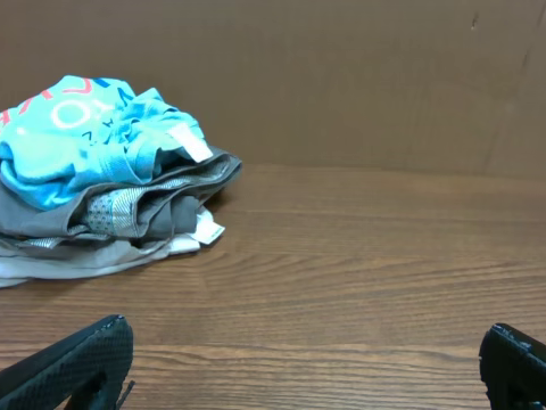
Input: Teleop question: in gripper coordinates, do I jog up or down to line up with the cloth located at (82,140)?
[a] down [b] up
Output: a
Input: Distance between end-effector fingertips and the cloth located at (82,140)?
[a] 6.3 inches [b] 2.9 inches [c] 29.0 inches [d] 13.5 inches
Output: d
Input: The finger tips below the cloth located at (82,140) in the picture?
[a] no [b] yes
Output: b
